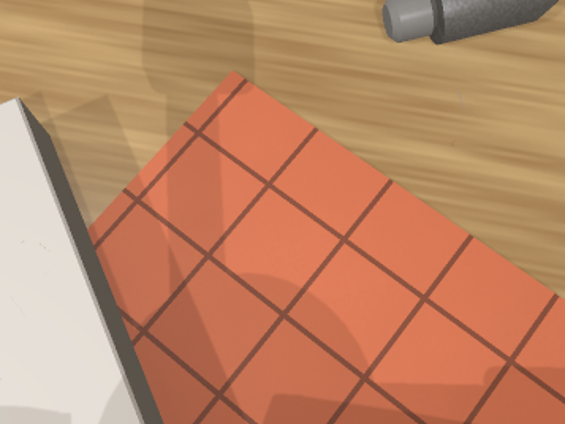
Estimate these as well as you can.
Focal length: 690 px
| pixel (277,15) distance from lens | 22.5 centimeters |
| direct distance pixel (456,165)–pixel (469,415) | 7.1 centimeters |
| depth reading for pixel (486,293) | 19.0 centimeters |
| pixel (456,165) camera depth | 20.4 centimeters |
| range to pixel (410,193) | 20.1 centimeters |
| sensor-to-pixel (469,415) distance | 17.9 centimeters |
